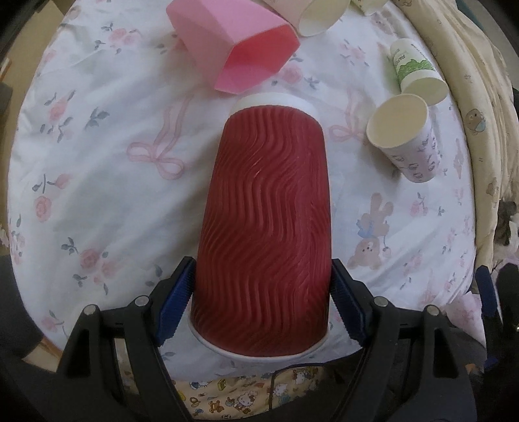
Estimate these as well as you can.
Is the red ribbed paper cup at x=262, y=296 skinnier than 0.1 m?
yes
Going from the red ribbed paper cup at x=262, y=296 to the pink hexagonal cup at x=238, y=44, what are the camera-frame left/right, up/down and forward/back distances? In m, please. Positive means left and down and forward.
(0.012, -0.117, 0.001)
